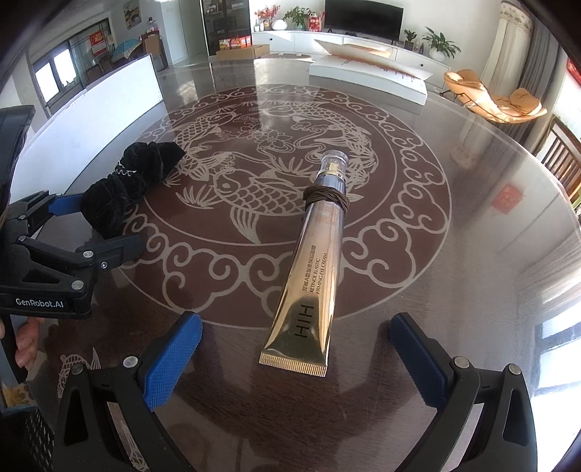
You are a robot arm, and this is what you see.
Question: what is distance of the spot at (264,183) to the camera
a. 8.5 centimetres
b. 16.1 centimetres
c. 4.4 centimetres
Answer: b

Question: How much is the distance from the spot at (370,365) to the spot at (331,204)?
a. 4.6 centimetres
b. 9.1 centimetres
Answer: b

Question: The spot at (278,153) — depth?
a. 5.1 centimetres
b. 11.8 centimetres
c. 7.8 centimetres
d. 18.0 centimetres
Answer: d

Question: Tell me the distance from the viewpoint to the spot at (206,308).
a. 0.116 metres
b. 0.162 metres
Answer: a

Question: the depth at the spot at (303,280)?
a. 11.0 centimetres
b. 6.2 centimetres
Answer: a

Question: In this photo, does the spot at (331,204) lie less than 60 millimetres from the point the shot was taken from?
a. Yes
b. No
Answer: b

